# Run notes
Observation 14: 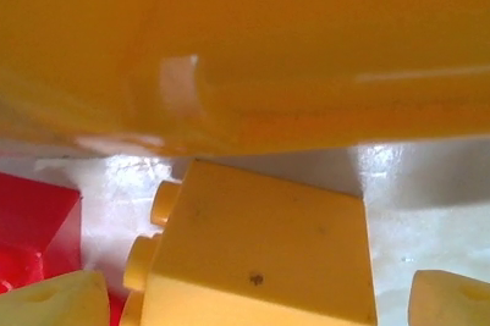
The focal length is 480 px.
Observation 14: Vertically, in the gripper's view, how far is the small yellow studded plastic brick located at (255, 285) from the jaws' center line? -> up: 1.2 cm
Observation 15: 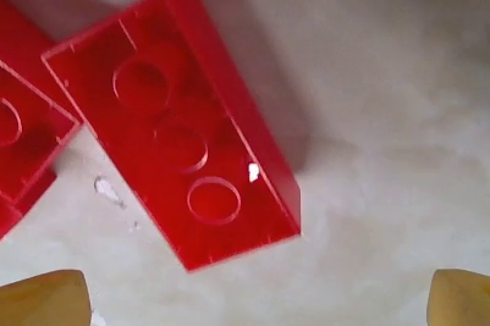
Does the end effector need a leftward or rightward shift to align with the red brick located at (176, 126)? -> left
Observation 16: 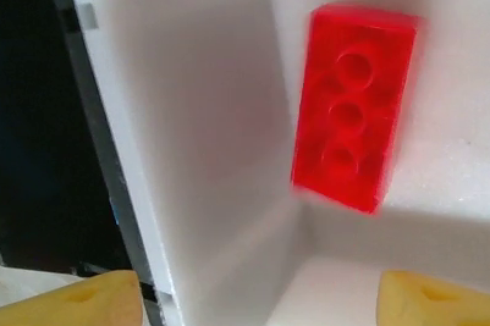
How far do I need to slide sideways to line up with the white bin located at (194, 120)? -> left: 1.9 cm
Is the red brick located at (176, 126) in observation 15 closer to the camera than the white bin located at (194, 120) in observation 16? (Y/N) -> Y
